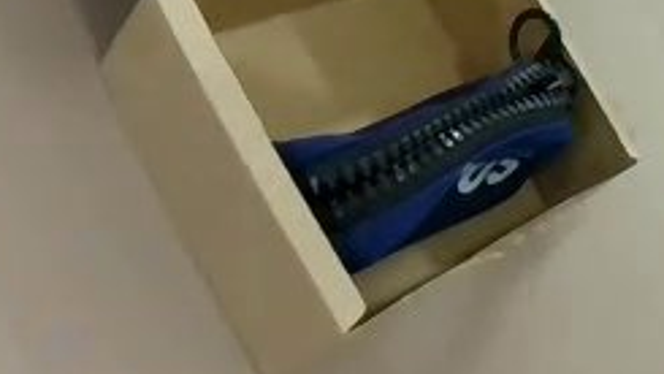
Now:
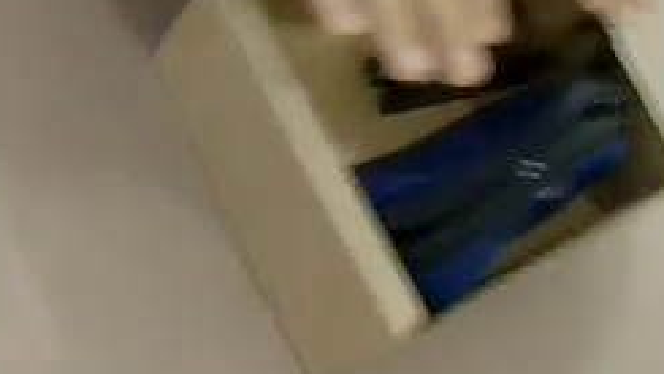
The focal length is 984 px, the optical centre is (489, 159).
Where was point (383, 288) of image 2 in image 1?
[330, 287]
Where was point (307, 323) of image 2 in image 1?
[259, 322]
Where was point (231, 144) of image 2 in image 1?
[179, 149]
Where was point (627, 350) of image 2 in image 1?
[582, 340]
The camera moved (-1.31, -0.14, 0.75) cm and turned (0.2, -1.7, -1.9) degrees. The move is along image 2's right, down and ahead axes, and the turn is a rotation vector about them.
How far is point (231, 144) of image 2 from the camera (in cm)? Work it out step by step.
In image 1: (179, 149)
Lens distortion: too large to triangulate
Depth ~ 44.3 cm
